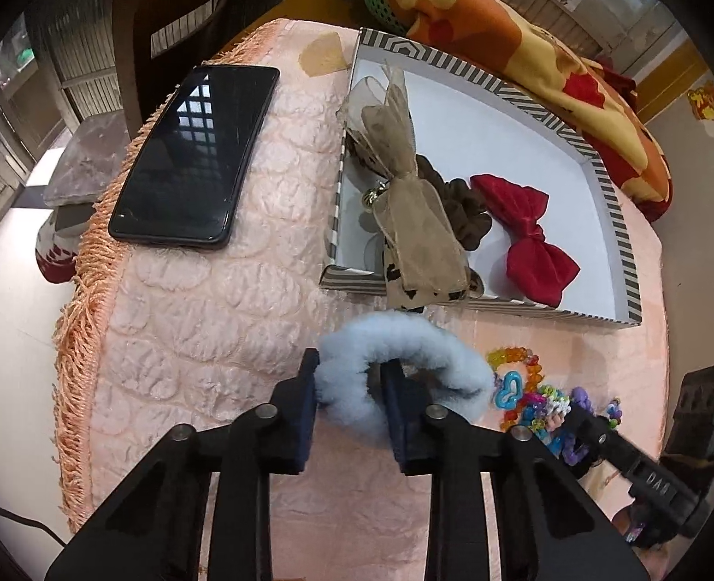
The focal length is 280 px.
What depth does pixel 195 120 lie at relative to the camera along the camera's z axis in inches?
5.40

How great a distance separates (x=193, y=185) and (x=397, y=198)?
4.25 inches

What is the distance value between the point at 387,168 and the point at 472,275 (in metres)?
0.06

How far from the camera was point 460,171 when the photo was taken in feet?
0.62

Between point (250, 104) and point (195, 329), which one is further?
point (250, 104)

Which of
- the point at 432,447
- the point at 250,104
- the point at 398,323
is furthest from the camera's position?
the point at 250,104

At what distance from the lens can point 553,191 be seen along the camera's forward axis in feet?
0.74

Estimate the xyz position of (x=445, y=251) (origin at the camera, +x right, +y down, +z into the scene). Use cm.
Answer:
(3.4, -1.5, 10.4)

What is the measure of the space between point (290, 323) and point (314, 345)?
0.61 inches

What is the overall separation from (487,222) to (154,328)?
7.72 inches

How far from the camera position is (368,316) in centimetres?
10.0

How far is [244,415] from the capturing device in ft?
0.24

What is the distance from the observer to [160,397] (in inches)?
4.08

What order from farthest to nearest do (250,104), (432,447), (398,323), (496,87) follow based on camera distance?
(496,87) → (250,104) → (398,323) → (432,447)

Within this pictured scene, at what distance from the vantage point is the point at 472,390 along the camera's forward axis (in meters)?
0.10

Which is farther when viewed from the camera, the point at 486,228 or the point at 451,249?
the point at 486,228

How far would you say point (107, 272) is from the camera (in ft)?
0.35

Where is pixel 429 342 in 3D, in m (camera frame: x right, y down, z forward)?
(0.026, 0.019, 0.098)

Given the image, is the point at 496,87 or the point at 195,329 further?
the point at 496,87

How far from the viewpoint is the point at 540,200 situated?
0.18 meters

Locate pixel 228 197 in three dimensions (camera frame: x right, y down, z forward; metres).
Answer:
(-0.067, -0.049, 0.133)

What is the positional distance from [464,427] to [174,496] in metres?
0.08

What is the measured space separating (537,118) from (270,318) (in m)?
0.33
